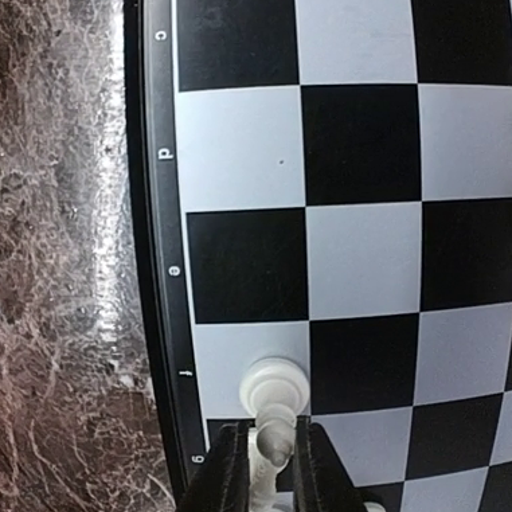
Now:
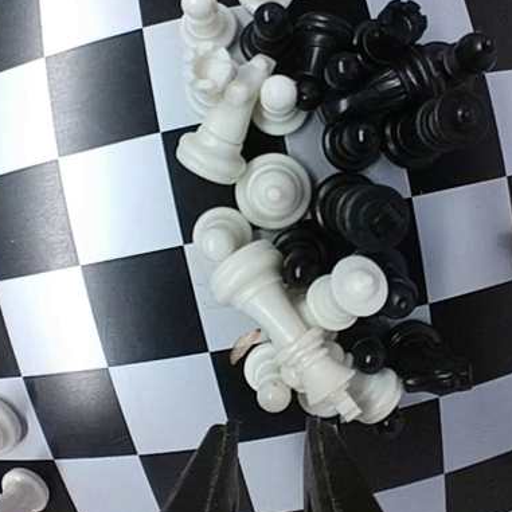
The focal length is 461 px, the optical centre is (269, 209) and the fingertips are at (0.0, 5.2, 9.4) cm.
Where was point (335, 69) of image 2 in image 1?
out of view
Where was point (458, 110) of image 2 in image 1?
out of view
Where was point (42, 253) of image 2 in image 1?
[378, 181]
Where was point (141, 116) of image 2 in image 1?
[499, 65]
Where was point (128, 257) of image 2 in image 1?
[467, 200]
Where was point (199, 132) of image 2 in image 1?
out of view
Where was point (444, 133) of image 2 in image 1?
out of view
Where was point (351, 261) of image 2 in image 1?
out of view
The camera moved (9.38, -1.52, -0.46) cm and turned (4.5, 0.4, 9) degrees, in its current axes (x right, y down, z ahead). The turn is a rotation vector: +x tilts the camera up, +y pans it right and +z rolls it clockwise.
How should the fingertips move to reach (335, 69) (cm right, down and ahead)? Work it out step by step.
Match in image 1: out of view, so can't triangulate
Estimated depth: about 10.1 cm
Right of the camera = (x - centre x) * depth / focal length = (335 - 269) * 10.1 / 461 = 1.4 cm
Down from the camera = (y - centre y) * depth / focal length = (69 - 209) * 10.1 / 461 = -3.1 cm
Offset = (right, down, depth) - fingertips = (1.4, -3.1, 10.1) - (0.0, 5.2, 9.4) = (1.4, -8.3, 0.7) cm
Would closing now pinch that exact spot? no
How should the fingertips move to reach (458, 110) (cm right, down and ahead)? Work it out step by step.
Match in image 1: out of view, so can't triangulate
Estimated depth: about 8.4 cm
Right of the camera: about 3.7 cm
Down from the camera: about -1.9 cm
Offset = (right, down, depth) - fingertips = (3.7, -1.9, 8.4) - (0.0, 5.2, 9.4) = (3.7, -7.1, -1.0) cm
Would closing now pinch that exact spot? no
